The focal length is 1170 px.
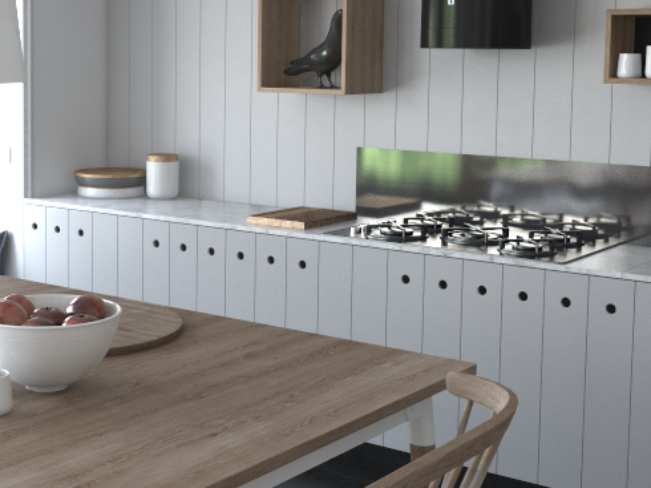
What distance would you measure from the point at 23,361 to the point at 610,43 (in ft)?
8.62

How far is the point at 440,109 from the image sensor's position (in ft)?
15.9

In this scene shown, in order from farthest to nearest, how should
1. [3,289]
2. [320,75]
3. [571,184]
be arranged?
[320,75] > [571,184] > [3,289]

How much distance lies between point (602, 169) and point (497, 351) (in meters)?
0.84

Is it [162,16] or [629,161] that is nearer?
[629,161]

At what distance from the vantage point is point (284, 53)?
201 inches

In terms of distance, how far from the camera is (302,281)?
4645 mm

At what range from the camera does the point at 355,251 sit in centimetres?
449

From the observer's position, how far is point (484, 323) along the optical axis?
13.9 feet

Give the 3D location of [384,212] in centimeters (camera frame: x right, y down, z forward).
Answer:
(25, -14, 506)

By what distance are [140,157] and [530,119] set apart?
2.07 meters

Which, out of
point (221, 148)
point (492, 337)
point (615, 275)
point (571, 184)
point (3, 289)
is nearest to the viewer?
point (3, 289)

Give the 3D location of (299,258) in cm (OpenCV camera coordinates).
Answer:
(-10, 6, 464)

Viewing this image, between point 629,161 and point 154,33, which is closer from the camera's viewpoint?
point 629,161

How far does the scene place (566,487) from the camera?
13.6ft

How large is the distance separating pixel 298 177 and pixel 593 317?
1708 millimetres

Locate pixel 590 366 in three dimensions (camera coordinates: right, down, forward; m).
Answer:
(0.88, 0.40, 4.04)

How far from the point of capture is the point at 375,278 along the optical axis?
4459 mm

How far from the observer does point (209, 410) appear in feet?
7.71

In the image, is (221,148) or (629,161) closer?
(629,161)

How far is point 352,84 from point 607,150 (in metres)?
1.03

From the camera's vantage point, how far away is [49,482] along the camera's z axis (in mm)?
1941

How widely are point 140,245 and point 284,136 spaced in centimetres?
82
